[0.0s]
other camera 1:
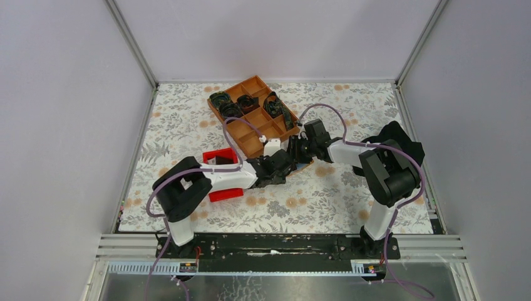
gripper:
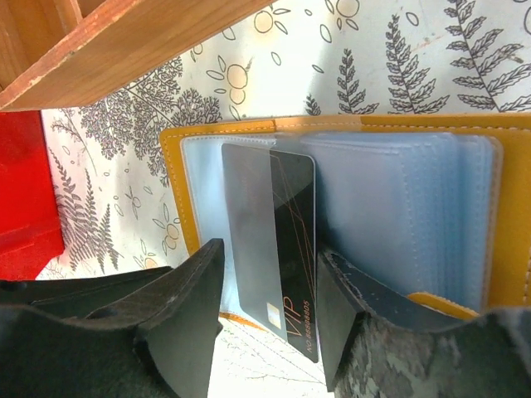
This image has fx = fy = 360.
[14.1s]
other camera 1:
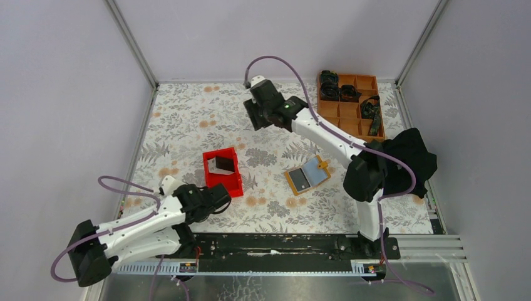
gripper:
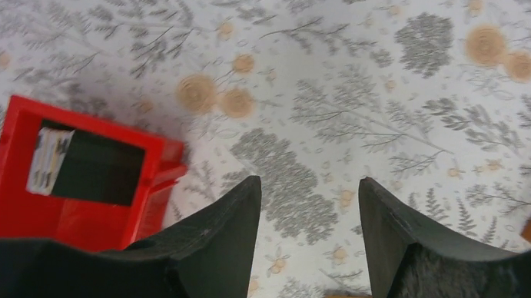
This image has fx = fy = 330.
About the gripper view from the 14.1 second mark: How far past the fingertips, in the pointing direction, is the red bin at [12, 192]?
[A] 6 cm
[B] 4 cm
[A] 6 cm
